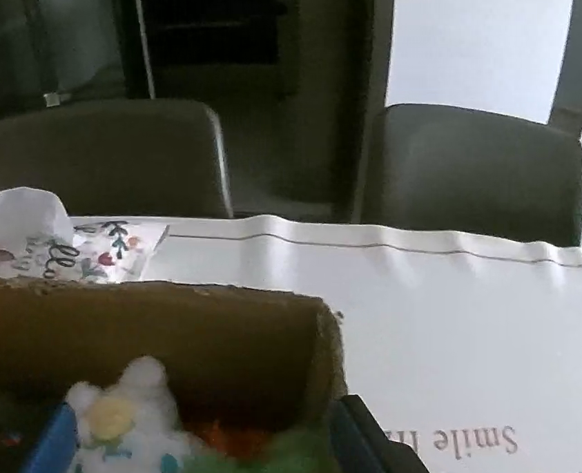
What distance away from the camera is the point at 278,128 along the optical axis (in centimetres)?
154.1

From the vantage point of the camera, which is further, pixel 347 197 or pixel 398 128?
pixel 347 197

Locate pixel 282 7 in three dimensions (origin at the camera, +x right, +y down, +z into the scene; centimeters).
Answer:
(0.6, -74.8, 125.4)

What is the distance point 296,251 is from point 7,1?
1.355 metres

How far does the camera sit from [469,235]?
478 millimetres

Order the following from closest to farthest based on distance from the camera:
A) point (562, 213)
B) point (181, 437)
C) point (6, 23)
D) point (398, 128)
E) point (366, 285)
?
point (181, 437)
point (366, 285)
point (398, 128)
point (562, 213)
point (6, 23)

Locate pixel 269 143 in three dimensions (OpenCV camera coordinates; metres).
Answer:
(-0.072, -0.350, 1.578)

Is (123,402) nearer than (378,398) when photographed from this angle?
Yes

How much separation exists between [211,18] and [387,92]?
23.69 inches

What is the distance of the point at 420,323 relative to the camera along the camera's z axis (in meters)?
0.378

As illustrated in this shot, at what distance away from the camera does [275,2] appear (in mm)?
1243

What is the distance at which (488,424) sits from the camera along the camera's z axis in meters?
0.301

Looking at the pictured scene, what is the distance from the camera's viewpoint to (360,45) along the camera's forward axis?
1.261 metres

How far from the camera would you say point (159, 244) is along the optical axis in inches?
15.56

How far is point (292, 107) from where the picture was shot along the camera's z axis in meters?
1.493

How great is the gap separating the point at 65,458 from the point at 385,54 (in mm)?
1240

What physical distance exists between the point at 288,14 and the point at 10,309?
1.337m

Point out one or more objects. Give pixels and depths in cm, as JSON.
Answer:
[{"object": "box", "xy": [126, 326], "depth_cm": 19.7}]
